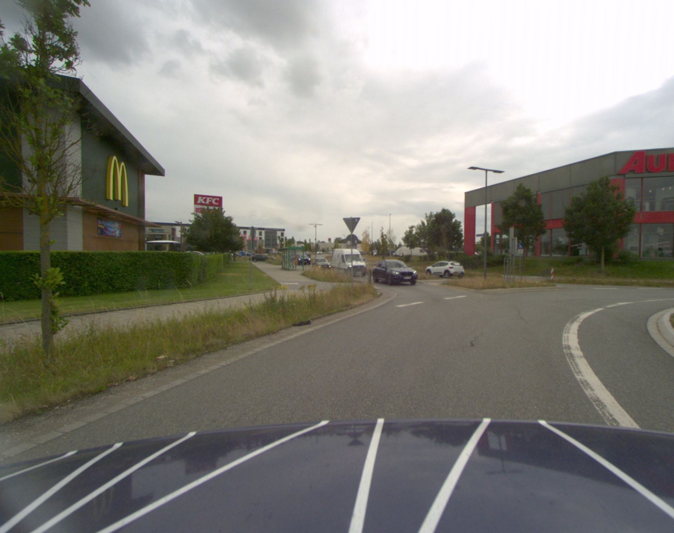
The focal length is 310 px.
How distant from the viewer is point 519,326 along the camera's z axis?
690 cm

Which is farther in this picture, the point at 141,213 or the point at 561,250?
the point at 561,250

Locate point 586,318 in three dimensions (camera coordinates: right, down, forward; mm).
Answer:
(6736, 1407, 7577)

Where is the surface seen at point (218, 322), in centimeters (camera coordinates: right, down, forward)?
(-280, 137, 825)

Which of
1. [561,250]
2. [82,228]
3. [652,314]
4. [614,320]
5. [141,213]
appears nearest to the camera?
[614,320]

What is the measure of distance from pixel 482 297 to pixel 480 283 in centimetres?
302

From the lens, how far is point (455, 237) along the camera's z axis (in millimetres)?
41884

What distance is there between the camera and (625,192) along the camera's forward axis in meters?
27.0

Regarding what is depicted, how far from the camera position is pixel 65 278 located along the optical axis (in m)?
12.3

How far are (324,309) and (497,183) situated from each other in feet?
142

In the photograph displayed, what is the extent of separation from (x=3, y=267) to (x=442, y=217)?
40091mm

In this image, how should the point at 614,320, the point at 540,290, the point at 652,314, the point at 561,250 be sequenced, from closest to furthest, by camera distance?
the point at 614,320, the point at 652,314, the point at 540,290, the point at 561,250

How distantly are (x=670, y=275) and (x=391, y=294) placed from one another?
78.2 ft

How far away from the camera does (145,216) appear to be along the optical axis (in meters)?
29.8

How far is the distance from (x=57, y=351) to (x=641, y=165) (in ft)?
135

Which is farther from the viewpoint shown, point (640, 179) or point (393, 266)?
point (640, 179)

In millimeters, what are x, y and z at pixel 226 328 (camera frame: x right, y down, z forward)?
(-2335, 1350, 7355)

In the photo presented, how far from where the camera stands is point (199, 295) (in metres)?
14.4

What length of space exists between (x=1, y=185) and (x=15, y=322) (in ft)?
39.4

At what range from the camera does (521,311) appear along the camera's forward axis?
912 cm

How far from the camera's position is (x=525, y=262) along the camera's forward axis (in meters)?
31.0

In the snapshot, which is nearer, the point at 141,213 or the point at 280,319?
the point at 280,319

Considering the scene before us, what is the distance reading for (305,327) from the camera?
25.1ft
